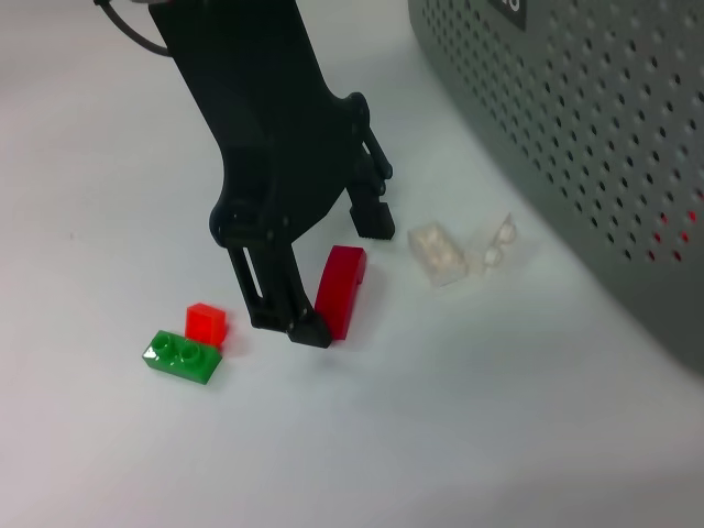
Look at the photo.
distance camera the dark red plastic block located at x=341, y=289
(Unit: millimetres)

301

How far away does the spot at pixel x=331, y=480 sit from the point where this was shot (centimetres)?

26.3

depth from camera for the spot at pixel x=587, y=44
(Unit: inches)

8.9

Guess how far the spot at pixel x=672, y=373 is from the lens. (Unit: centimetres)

26.8

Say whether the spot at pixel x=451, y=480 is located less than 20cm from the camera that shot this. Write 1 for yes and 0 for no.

0

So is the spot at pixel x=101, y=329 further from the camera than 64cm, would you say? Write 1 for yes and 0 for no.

0

